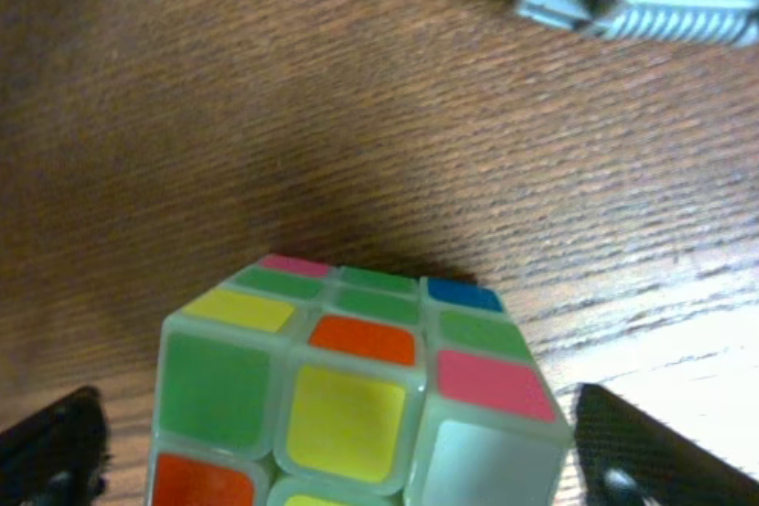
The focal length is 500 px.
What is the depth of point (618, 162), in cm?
11.2
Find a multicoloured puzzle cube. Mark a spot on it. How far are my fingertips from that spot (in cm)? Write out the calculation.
Where the fingertips would meet: pixel (325, 414), depth ≈ 9.5 cm
Multicoloured puzzle cube: pixel (352, 393), depth ≈ 6.6 cm
Forward = object depth - fingertip depth = 6.6 - 9.5 = -2.9 cm
Right of the fingertips ≈ 0.4 cm
Down from the fingertips ≈ -1.3 cm
Distance = sqrt(forward^2 + right^2 + down^2) = sqrt((-2.9)^2 + 0.4^2 + (-1.3)^2) = 3.2 cm
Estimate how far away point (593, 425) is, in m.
0.079
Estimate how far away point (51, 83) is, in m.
0.124
